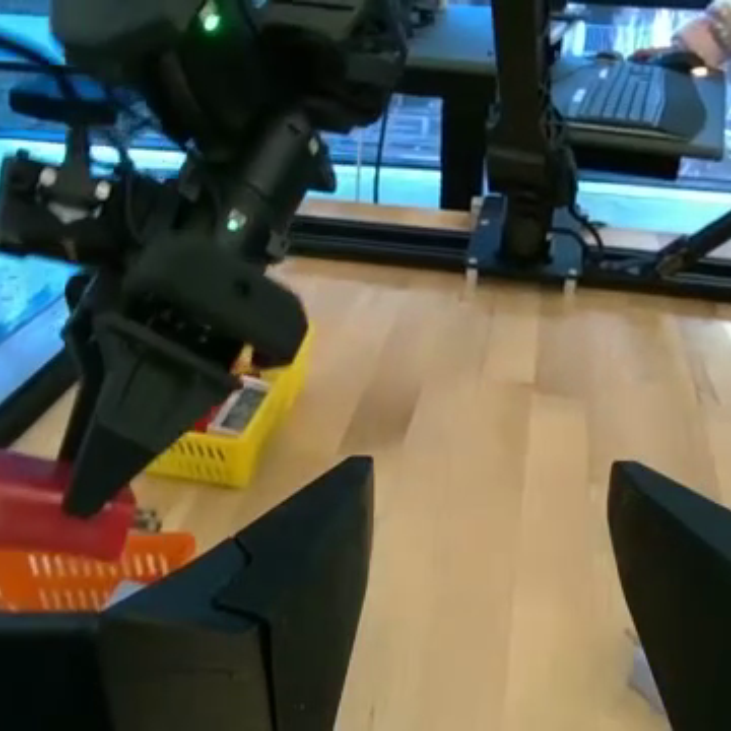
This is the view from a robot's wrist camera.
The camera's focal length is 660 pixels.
Input: Does hugging the left side of the frame give less or more clearance from the orange bin at [13, 579] than hugging the right side?
Output: less
Input: Is a rightward sweep from the image centre the one that risks meeting the orange bin at [13, 579]?
Output: no
